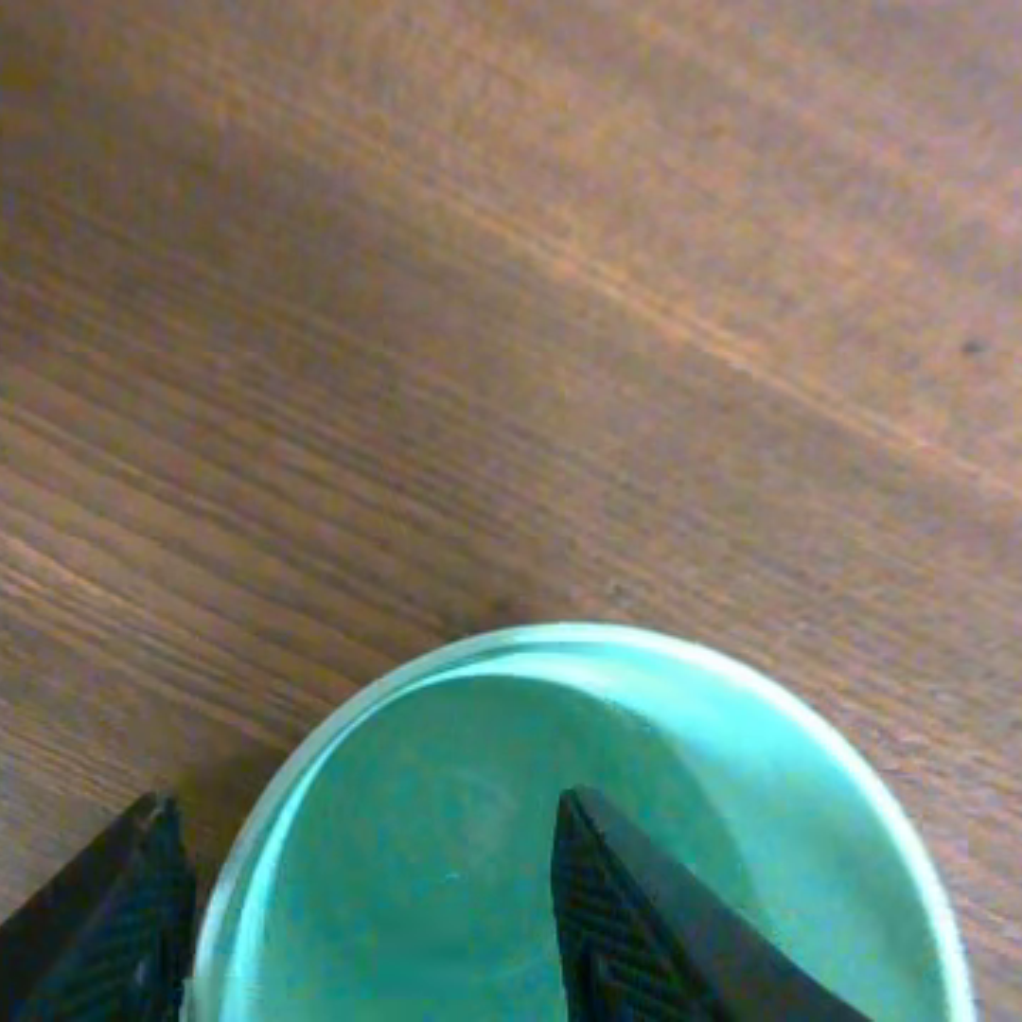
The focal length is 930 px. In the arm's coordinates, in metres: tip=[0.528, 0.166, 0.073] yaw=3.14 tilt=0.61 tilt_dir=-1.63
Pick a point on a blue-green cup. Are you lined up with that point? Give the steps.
Blue-green cup: at (381, 912)
Spot straight below the gripper: (359, 759)
Gap right in the image ≈ 0.005 m
Gap up in the image ≈ -0.028 m
Image right, in the arm's axes = (cos(yaw), sin(yaw)) = (cos(3.14), sin(3.14)) = (-1.000, 0.002)
Image up, in the arm's axes = (-sin(yaw), cos(yaw)) = (-0.002, -1.000)
Move = gap right × image right + gap up × image up = 0.005 × (-1.000, 0.002) + (-0.028) × (-0.002, -1.000) = (-0.005, 0.028) m
Target = tip + move = (0.528, 0.166) + (-0.005, 0.028) = (0.523, 0.194) m
Distance to move = √((-0.005)² + 0.028²) = 0.028 m
Lined up (within 0.02 m)? 0.028 ≥ 0.02, so no
